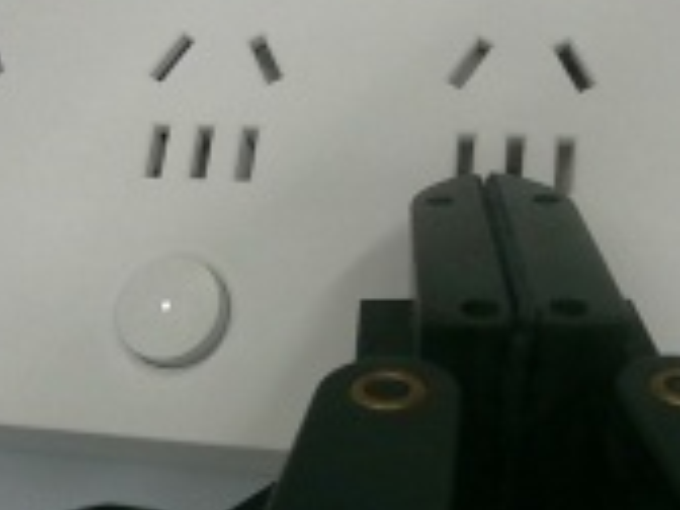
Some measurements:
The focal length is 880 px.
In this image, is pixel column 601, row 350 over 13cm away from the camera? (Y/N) N
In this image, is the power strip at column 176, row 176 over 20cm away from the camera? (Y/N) N
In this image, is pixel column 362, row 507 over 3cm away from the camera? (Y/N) Y
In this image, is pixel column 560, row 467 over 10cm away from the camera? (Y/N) N
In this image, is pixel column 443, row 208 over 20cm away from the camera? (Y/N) N
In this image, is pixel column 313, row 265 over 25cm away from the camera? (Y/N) N
